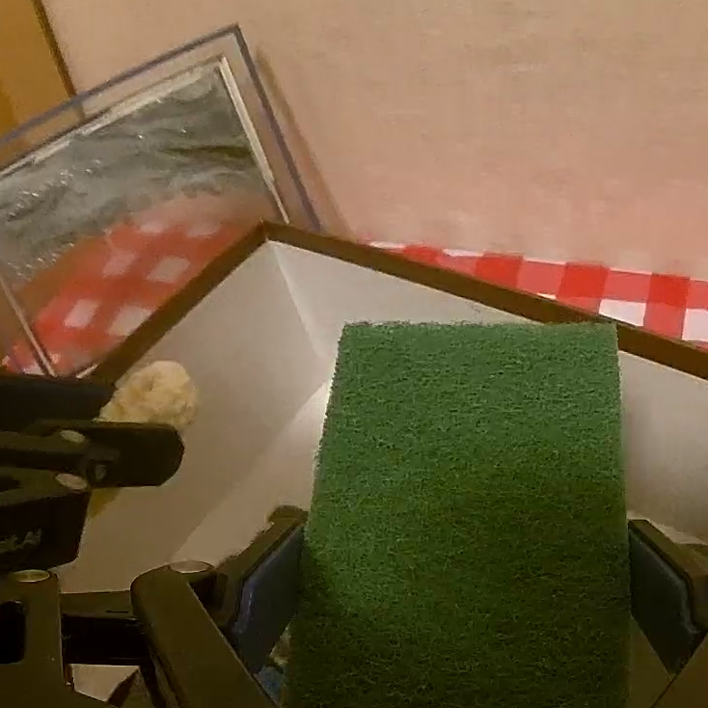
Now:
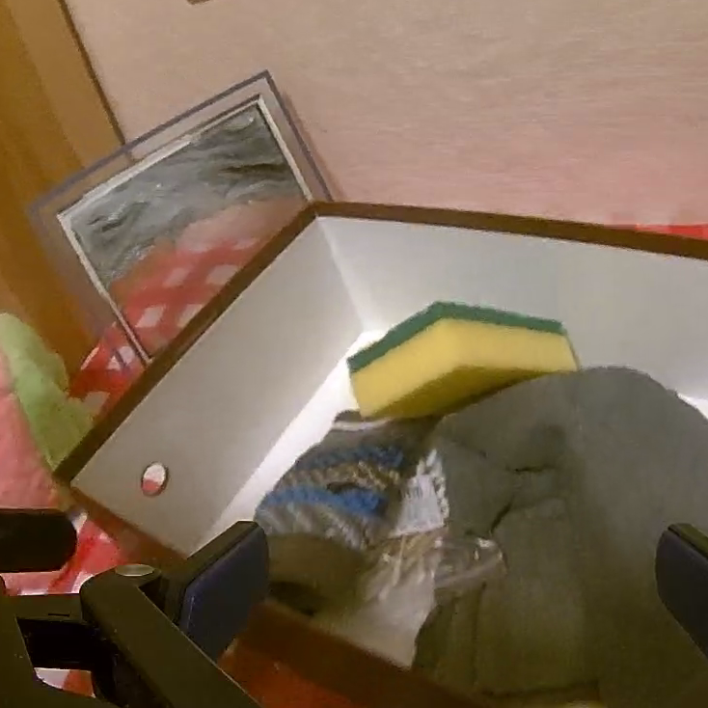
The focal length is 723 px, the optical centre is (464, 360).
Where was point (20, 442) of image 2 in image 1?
out of view
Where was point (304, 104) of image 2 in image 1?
[283, 71]
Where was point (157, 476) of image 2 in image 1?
hidden
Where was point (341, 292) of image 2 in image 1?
[295, 337]
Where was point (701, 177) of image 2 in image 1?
out of view
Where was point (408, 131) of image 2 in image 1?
[411, 120]
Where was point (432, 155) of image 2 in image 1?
[439, 155]
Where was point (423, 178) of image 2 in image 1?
[425, 182]
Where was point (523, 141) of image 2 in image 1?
[559, 152]
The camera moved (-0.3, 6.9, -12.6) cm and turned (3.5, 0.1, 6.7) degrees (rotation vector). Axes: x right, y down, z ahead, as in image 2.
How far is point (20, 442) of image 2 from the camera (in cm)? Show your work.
Same point in image 1: out of view, so can't triangulate
Estimated depth ≈ 39.8 cm
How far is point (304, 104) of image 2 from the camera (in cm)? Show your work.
Same point in image 1: (283, 71)
Lens distortion: too large to triangulate
Estimated depth ≈ 57.1 cm
